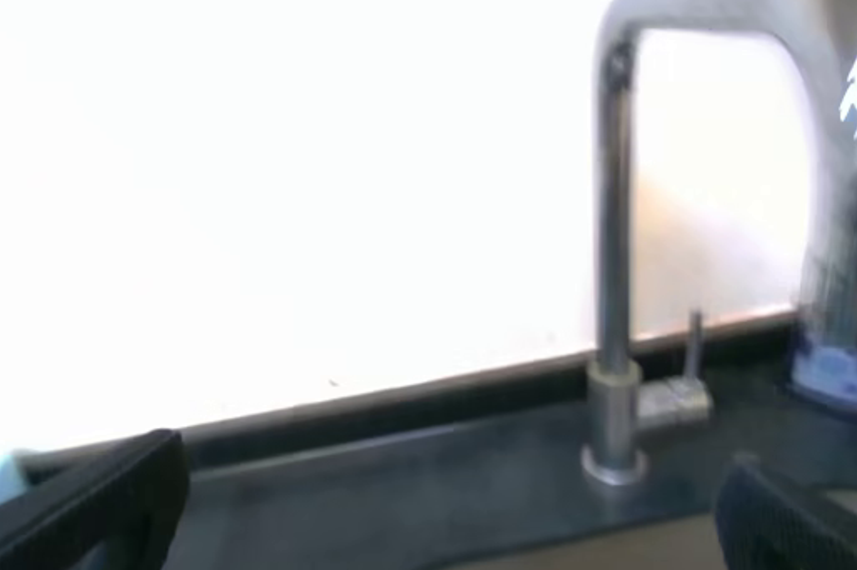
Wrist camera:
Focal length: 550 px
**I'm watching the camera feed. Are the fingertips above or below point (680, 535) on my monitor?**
above

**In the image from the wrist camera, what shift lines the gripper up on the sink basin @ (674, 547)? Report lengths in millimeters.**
right by 157; down by 279

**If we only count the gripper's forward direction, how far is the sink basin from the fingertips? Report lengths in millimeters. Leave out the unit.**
186

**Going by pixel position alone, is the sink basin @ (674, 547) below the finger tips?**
yes

